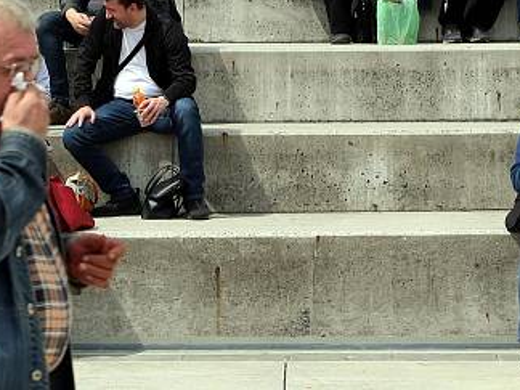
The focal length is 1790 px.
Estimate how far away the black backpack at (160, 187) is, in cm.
944.5
